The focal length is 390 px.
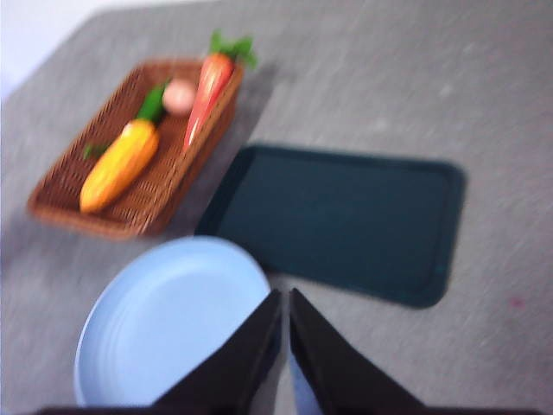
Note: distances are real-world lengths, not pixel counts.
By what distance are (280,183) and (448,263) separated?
0.661 feet

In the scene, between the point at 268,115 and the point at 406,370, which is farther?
the point at 268,115

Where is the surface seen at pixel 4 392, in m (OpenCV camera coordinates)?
(-0.291, 0.194, 0.403)

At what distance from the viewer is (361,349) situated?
12.94 inches

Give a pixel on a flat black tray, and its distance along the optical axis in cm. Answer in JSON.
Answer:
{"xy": [336, 220], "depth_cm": 40.6}

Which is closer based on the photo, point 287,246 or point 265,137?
point 287,246

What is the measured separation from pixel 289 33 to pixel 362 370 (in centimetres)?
66.1

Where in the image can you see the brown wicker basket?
[130, 220]

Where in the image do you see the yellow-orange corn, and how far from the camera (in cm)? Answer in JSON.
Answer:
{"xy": [118, 164], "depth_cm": 49.1}

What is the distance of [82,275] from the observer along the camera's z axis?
0.467 meters

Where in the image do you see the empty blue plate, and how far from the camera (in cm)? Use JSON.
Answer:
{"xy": [174, 316], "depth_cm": 39.6}

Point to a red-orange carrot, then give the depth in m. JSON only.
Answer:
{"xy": [203, 96], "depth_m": 0.499}

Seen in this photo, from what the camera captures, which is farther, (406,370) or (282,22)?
(282,22)

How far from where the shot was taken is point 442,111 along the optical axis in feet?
1.506

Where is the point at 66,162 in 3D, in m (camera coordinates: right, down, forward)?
(-0.284, -0.057, 0.514)

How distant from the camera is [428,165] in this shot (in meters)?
0.408

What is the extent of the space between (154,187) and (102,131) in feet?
0.422

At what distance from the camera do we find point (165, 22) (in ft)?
2.661

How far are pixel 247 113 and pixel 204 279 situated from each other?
259 millimetres

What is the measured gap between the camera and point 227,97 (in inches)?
19.45

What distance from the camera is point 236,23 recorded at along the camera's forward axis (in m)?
0.723

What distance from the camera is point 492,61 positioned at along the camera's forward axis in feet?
1.584
